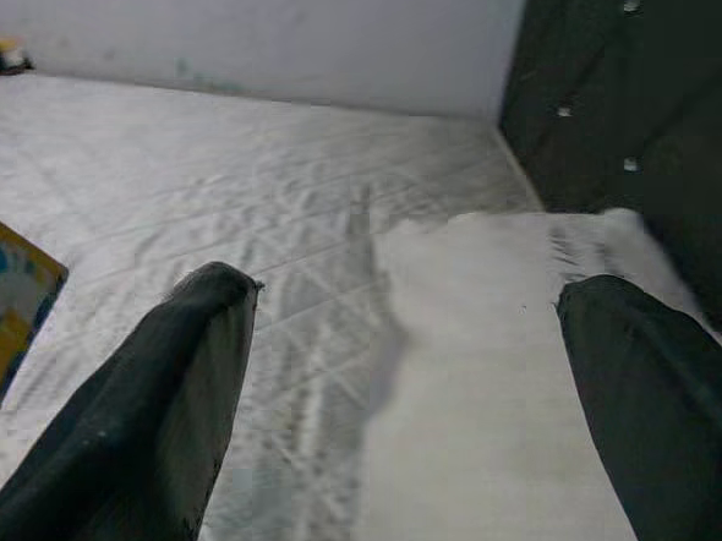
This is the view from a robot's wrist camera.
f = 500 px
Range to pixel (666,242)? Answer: 56.8 cm
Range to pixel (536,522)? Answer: 28.2 cm
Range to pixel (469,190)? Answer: 99.7 cm
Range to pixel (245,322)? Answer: 9.5 cm
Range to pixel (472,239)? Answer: 56.4 cm
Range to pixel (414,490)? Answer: 33.3 cm
